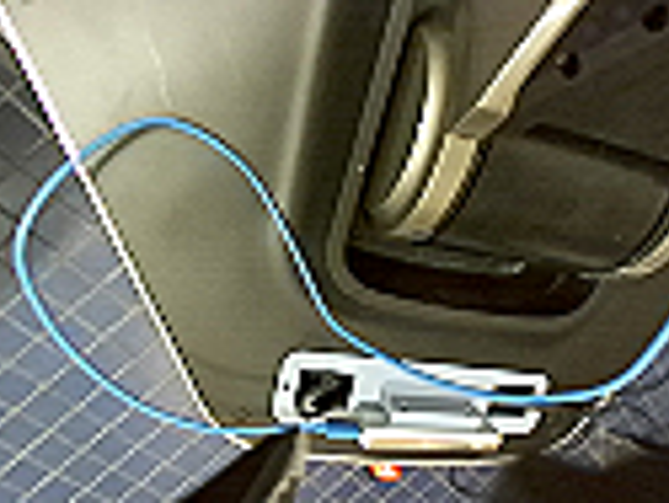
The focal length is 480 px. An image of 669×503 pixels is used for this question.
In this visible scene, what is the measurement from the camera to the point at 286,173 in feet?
0.97

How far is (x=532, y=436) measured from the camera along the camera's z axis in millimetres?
394

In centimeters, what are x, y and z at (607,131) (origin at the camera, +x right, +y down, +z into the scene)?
(11.6, -5.1, 19.7)

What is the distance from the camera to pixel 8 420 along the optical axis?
65.1 centimetres

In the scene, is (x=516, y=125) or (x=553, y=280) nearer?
(x=516, y=125)

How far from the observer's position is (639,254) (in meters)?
0.26

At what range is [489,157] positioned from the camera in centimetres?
22.0

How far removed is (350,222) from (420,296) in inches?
2.87

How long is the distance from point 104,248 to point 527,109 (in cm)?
54.3

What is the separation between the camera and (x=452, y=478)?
871 millimetres

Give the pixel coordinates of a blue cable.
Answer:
(120, 131)

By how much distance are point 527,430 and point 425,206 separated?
26.1 cm

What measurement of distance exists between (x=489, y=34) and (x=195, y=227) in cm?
19.2

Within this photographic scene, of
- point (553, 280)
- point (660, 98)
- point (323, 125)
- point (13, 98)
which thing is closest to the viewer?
point (660, 98)

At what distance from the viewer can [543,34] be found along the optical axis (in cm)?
17.3

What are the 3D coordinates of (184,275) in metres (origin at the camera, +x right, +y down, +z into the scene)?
(-0.091, 0.015, 0.300)

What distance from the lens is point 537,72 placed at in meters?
0.18

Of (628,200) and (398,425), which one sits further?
(398,425)
